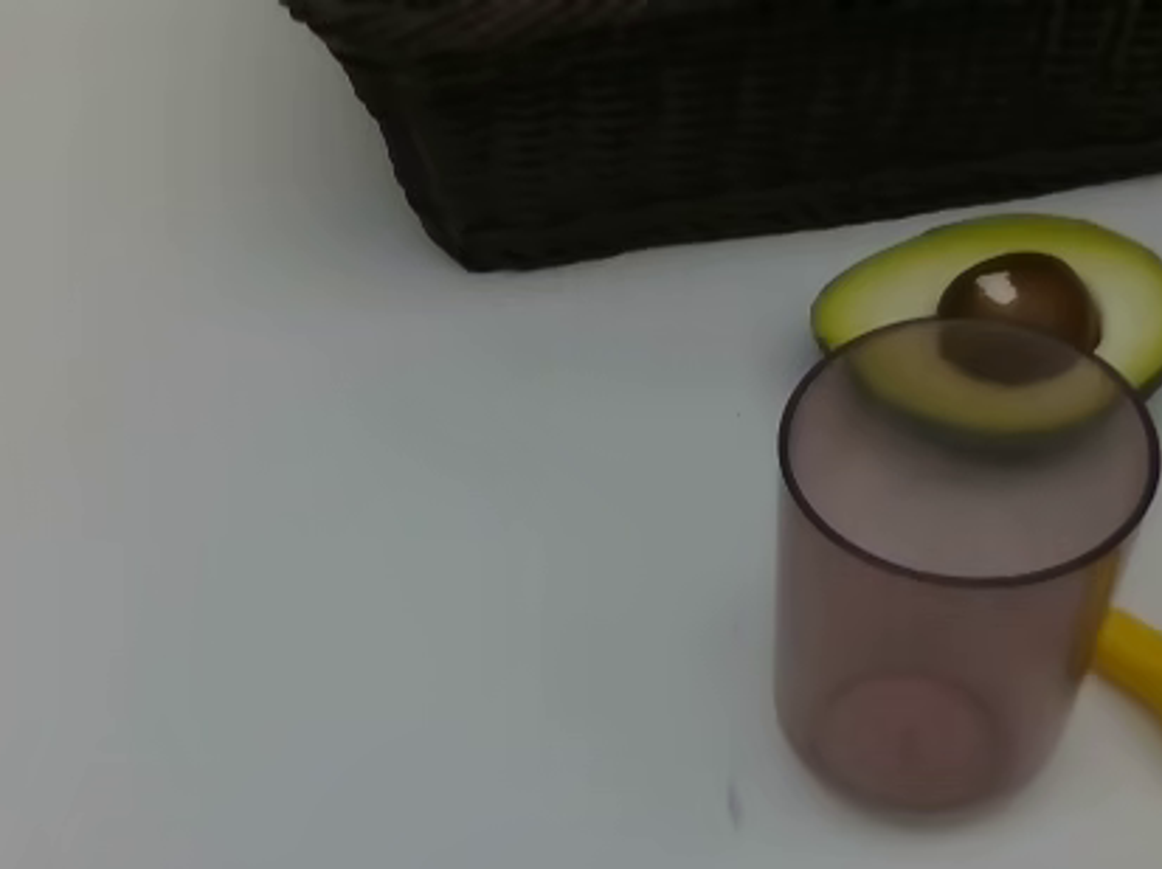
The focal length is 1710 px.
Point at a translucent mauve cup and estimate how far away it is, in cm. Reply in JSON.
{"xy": [958, 527], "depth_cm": 34.5}
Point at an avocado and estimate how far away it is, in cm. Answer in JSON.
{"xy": [1064, 279], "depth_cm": 41.2}
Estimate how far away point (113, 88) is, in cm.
53.8
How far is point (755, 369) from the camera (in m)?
0.46
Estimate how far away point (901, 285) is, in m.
0.44
